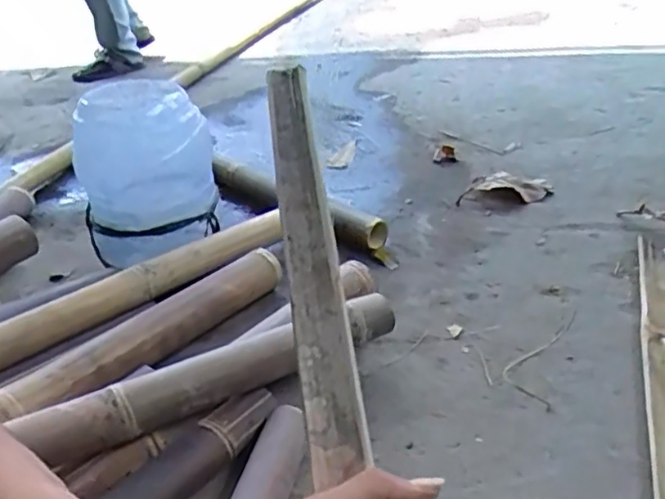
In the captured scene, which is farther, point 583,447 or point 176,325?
point 176,325

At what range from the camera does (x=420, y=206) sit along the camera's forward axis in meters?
1.37

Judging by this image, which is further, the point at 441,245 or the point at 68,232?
the point at 68,232

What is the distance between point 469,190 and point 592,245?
29.1cm

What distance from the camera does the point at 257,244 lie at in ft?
3.72

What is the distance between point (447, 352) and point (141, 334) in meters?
0.47

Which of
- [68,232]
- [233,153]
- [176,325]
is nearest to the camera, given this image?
[176,325]

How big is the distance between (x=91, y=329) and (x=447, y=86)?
1392 millimetres

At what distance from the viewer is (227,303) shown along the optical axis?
1.03 m

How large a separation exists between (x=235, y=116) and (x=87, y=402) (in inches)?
56.97

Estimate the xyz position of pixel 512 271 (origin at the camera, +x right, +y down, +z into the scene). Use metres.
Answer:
(0.326, 0.039, 1.128)

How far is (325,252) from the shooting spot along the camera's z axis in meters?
0.37

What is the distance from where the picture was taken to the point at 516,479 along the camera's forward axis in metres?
0.76

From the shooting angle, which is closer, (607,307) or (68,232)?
(607,307)

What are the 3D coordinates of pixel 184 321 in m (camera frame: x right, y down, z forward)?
(-0.227, 0.110, 0.955)

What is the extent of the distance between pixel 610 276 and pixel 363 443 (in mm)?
909

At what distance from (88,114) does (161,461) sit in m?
0.61

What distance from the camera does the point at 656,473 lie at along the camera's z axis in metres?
0.71

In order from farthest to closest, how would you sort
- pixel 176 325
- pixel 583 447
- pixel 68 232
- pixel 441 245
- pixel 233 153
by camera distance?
pixel 233 153 → pixel 68 232 → pixel 441 245 → pixel 176 325 → pixel 583 447

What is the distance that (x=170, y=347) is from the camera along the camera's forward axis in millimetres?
939

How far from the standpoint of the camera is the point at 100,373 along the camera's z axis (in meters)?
0.88

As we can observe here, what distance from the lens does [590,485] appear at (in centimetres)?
73.5

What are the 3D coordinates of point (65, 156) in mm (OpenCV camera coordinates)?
(-719, -250, 1673)
